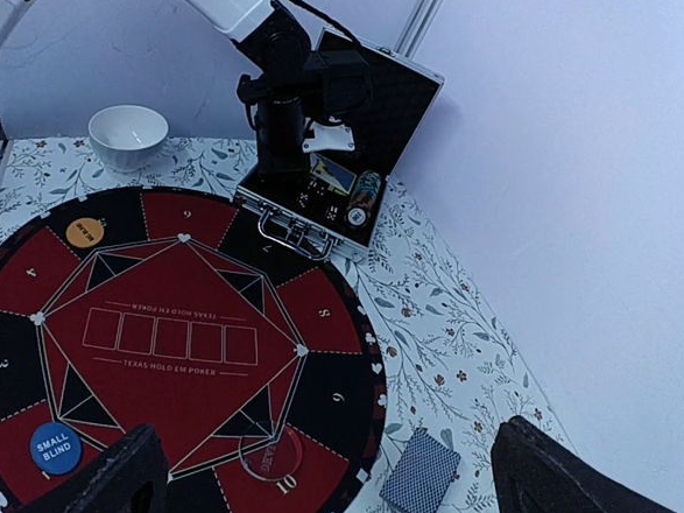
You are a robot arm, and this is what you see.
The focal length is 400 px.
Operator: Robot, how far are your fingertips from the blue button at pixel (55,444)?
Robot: Measured at the fingertips, my distance to the blue button at pixel (55,444) is 0.312m.
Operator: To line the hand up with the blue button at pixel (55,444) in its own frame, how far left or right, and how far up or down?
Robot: To center the blue button at pixel (55,444) on the tool axis, the gripper moves 0.234m to the left and 0.180m down.
